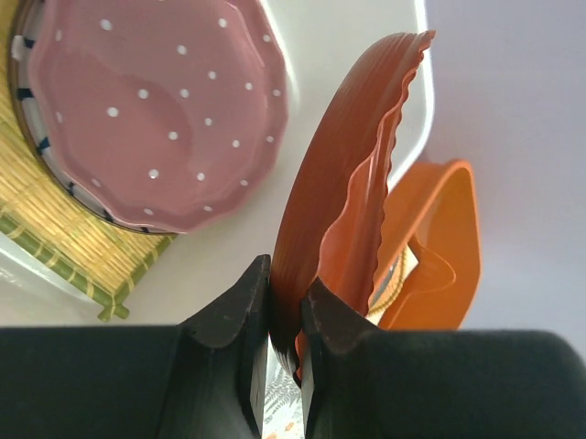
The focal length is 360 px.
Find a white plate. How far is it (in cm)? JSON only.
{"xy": [324, 36], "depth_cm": 32.8}
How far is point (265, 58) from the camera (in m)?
0.31
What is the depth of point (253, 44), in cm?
29.5
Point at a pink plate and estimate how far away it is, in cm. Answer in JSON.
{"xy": [159, 93], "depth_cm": 25.4}
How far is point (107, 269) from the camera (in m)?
0.28
